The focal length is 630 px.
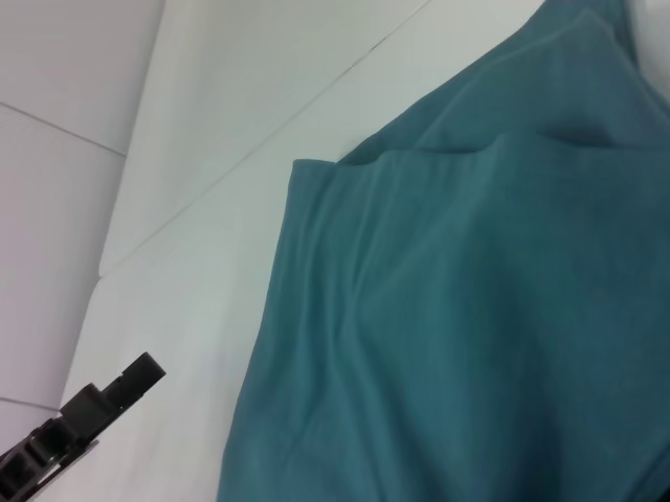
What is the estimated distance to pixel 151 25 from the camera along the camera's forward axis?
3.504 ft

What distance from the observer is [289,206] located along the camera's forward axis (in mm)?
380

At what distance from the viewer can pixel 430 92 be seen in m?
0.357

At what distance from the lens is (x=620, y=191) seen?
19.0cm

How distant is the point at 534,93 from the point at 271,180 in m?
0.289

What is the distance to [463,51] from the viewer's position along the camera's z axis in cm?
34.7

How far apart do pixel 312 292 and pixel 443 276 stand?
108 mm

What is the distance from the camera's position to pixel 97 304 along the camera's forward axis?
2.674ft

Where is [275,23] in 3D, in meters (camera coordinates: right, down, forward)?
(-0.062, -0.219, 0.606)

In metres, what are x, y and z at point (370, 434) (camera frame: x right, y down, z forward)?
(0.011, 0.066, 0.234)

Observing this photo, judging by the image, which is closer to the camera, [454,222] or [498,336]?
[498,336]

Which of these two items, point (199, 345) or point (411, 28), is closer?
point (411, 28)

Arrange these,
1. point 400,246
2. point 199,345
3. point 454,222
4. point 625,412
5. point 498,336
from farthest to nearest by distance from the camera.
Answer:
1. point 199,345
2. point 400,246
3. point 454,222
4. point 498,336
5. point 625,412

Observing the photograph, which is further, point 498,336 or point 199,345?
point 199,345

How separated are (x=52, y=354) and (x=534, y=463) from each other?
2.660ft

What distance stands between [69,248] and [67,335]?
12.3cm

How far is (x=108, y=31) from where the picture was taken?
3.334 feet

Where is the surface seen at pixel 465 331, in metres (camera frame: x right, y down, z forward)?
(0.040, 0.025, 0.205)

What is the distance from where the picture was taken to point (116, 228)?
864mm

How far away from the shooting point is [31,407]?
32.81 inches

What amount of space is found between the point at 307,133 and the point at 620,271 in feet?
1.067

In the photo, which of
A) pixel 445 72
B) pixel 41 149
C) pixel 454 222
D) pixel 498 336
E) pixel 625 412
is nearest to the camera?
pixel 625 412

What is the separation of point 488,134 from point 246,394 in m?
0.178
